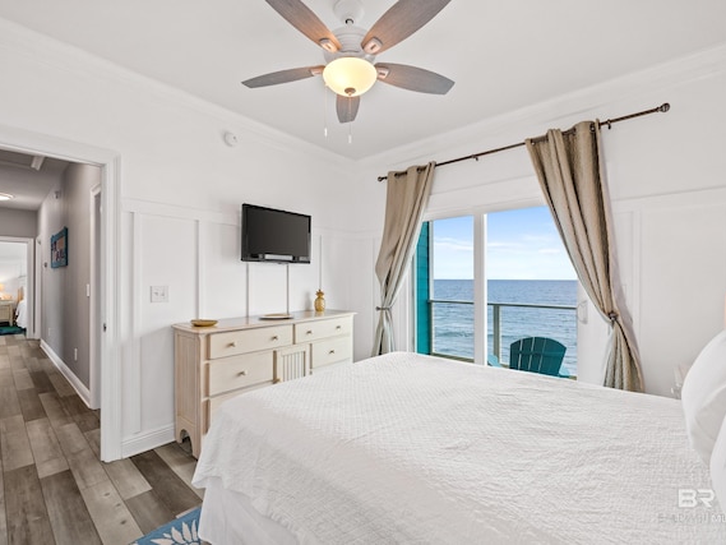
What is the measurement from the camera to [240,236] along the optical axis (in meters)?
3.18

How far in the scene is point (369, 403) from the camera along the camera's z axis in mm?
1498

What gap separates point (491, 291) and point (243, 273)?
2.30 m

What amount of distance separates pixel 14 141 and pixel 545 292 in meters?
3.89

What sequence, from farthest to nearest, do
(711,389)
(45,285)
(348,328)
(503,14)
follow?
(45,285) → (348,328) → (503,14) → (711,389)

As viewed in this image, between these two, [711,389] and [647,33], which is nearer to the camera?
[711,389]

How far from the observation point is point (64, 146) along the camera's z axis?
220 centimetres

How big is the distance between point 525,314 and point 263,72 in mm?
2966

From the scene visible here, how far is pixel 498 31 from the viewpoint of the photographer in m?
2.05

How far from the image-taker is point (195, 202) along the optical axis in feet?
9.44

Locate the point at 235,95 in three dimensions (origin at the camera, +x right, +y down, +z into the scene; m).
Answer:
(-0.98, -1.36, 2.74)

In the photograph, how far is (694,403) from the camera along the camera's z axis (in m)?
1.10

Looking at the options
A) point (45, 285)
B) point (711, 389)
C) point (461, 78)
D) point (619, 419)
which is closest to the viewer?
point (711, 389)

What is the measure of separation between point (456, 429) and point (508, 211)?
2468 millimetres

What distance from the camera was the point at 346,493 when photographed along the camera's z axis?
101 centimetres

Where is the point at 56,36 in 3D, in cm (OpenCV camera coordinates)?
(-178, -137, 205)

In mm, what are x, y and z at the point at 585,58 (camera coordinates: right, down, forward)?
(1404, -1359, 2321)

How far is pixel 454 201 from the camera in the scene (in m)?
3.50

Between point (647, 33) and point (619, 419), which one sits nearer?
point (619, 419)

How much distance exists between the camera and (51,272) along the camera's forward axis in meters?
5.27

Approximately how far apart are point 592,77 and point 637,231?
1.12 m

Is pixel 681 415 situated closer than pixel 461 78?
Yes

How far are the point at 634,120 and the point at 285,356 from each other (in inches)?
123
